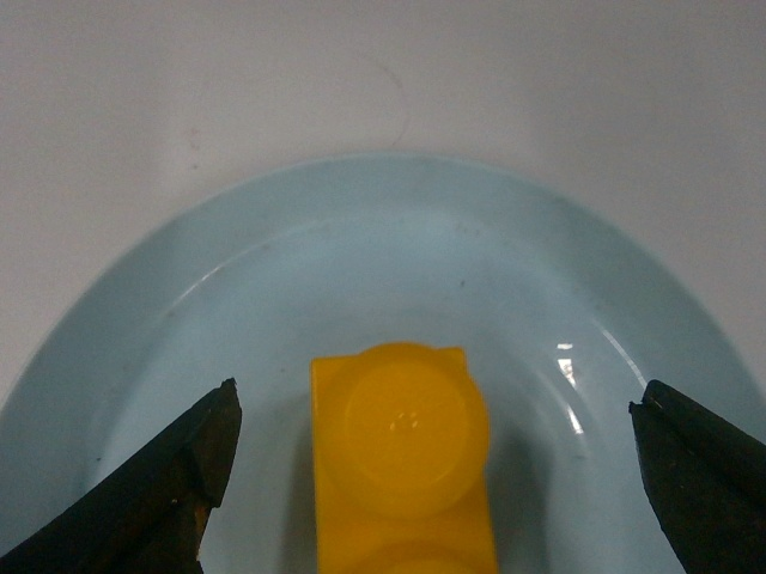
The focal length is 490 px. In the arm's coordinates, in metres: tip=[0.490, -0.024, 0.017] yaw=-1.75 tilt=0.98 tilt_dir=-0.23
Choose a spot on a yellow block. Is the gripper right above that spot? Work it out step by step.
Yellow block: pixel (401, 460)
Where the gripper would land: (435, 409)
Error right in the image ~ -0.009 m
Error up in the image ~ -0.013 m
Image right, in the arm's axes = (cos(yaw), sin(yaw)) = (cos(-1.75), sin(-1.75)) = (-0.178, -0.984)
Image up, in the arm's axes = (-sin(yaw), cos(yaw)) = (0.984, -0.178)
Move = error right * image right + error up * image up = -0.009 * (-0.178, -0.984) + (-0.013) * (0.984, -0.178) = (-0.011, 0.011) m
Goal = tip + move = (0.490, -0.024) + (-0.011, 0.011) = (0.479, -0.013) m
Length of the move = sqrt((-0.011)**2 + 0.011**2) = 0.016 m
Lined up (within 0.02 m)? 0.016 < 0.02, so yes
